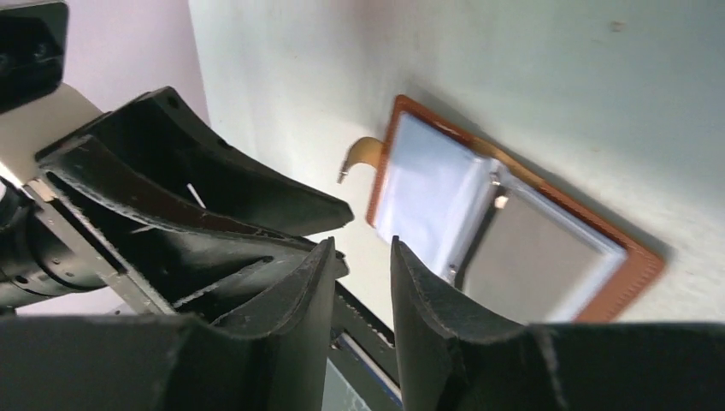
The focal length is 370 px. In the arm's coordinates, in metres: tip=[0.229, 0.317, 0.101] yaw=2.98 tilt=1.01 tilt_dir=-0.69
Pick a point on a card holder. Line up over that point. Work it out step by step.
Card holder: pixel (454, 194)
Going straight down, the gripper lands at: (493, 196)
Error right in the picture ≈ -0.027 m
Error up in the picture ≈ -0.009 m
Picture right, in the arm's axes = (cos(yaw), sin(yaw)) = (cos(2.98), sin(2.98)) = (-0.987, 0.161)
Picture up, in the arm's axes = (-sin(yaw), cos(yaw)) = (-0.161, -0.987)
Move = error right × picture right + error up × picture up = -0.027 × (-0.987, 0.161) + (-0.009) × (-0.161, -0.987) = (0.028, 0.005) m
New position = tip + move = (0.229, 0.317) + (0.028, 0.005) = (0.257, 0.322) m
Length of the move = √(0.028² + 0.005²) = 0.028 m
Lined up to begin with (within 0.02 m)? 0.028 ≥ 0.02, so no
